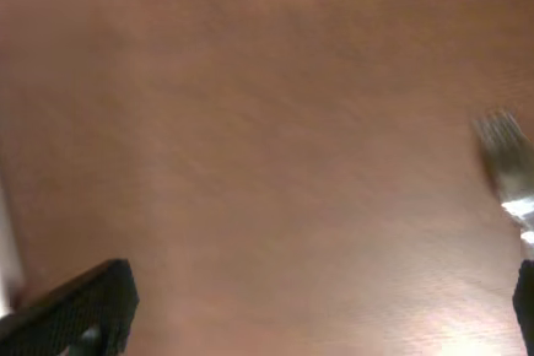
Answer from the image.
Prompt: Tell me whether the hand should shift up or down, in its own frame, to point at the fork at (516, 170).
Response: down

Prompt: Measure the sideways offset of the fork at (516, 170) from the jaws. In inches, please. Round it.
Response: 5 inches right

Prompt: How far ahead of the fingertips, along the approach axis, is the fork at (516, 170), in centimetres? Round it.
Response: 13 centimetres

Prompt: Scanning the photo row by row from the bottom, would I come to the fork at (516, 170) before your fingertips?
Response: no

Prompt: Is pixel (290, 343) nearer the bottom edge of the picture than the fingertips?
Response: yes

